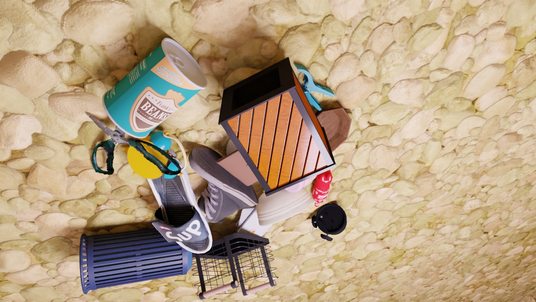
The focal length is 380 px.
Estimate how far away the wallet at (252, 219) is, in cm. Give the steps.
Edges: (236, 224), (271, 224)
Real size ≈ 9.6 cm
Apparent size = 271 - 236 = 35 px
Depth = focal length · real size / apparent size = 380 · 9.6 / 35 = 104.2 cm
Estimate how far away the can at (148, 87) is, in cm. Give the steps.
Edges: (116, 126), (192, 56)
Real size ≈ 17.3 cm
Apparent size = √((192 - 116)² + (126 - 56)²) = 103 px
Depth = focal length · real size / apparent size = 380 · 17.3 / 103 = 63.8 cm
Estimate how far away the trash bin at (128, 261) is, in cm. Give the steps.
Edges: (79, 264), (192, 254)
Real size ≈ 28.0 cm
Apparent size = √((192 - 79)² + (264 - 254)²) = 113 px
Depth = focal length · real size / apparent size = 380 · 28.0 / 113 = 94.2 cm
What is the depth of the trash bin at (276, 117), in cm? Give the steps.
Edges: (247, 77), (297, 183)
Real size ≈ 21.6 cm
Apparent size = √((297 - 247)² + (183 - 77)²) = 117 px
Depth = focal length · real size / apparent size = 380 · 21.6 / 117 = 70.2 cm
